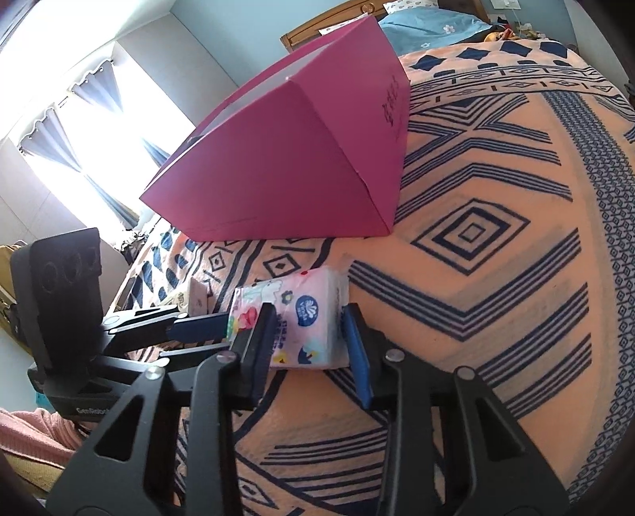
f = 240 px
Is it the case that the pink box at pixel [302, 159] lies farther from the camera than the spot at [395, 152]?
No.
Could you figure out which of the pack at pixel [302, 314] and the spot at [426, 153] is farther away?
The spot at [426, 153].
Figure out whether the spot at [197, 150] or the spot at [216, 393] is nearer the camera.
The spot at [216, 393].
